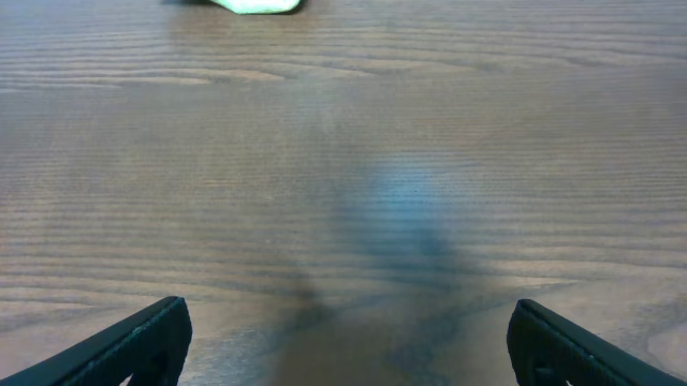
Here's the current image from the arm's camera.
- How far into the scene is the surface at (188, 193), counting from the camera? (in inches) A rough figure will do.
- 9 in
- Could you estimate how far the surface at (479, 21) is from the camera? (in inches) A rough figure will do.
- 13 in
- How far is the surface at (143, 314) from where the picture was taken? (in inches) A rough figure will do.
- 3 in
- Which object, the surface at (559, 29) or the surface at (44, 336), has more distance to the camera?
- the surface at (559, 29)
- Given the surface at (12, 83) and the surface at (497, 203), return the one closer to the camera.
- the surface at (497, 203)
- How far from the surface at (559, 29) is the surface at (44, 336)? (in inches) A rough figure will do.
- 18 in
